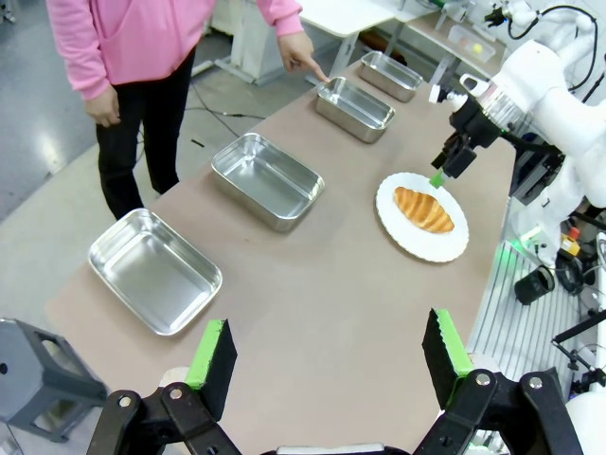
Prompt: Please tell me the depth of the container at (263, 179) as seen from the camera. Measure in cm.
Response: The depth is 64.3 cm.

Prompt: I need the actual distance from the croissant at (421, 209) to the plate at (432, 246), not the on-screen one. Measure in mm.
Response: Best guess: 83 mm.

